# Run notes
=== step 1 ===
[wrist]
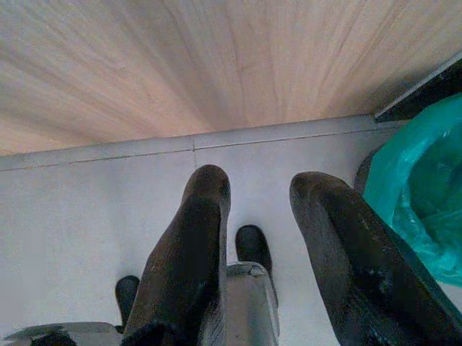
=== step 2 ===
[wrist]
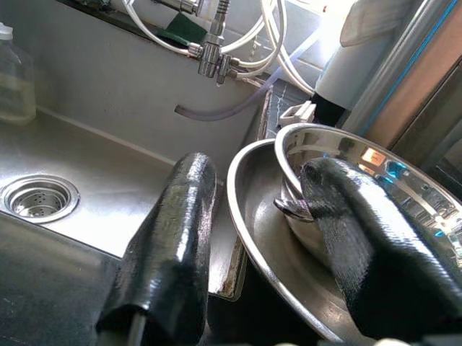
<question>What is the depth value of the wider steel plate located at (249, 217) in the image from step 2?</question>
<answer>16.2 cm</answer>
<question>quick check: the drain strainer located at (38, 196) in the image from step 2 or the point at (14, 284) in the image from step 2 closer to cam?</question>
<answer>the point at (14, 284) in the image from step 2</answer>
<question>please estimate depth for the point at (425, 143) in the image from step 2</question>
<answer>29.8 cm</answer>
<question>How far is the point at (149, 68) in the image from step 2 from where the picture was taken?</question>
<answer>52.0 cm</answer>
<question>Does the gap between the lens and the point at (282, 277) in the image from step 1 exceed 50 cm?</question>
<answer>yes</answer>
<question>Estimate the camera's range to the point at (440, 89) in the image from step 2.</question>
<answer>27.6 cm</answer>
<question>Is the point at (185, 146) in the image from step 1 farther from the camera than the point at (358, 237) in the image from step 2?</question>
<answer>yes</answer>
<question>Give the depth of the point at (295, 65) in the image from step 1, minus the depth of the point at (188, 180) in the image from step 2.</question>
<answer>27.6 cm</answer>
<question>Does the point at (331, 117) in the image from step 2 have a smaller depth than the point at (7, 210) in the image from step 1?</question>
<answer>yes</answer>
